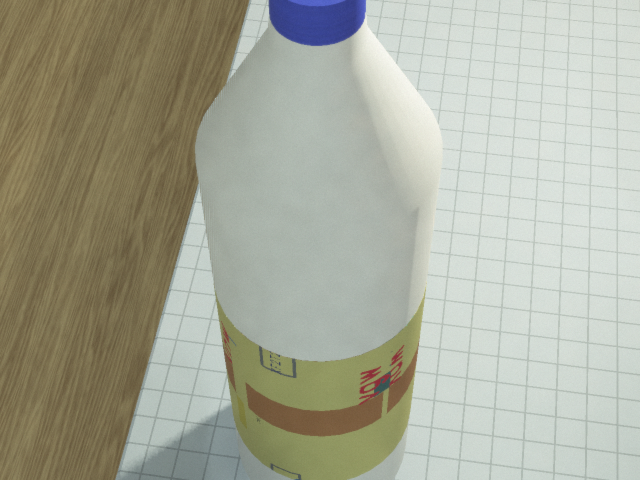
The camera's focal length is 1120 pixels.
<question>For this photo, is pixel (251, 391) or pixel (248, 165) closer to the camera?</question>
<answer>pixel (248, 165)</answer>
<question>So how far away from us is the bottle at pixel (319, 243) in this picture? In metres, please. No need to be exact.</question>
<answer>about 0.37 meters</answer>
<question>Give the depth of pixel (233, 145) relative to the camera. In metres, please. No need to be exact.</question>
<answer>about 0.37 meters</answer>
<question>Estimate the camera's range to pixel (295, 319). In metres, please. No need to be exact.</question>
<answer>about 0.41 meters</answer>
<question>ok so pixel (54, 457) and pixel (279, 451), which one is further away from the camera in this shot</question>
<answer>pixel (54, 457)</answer>
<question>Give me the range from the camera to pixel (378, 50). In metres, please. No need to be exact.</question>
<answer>about 0.36 meters</answer>
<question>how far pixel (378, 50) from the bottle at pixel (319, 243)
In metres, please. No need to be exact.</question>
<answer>about 0.07 meters</answer>
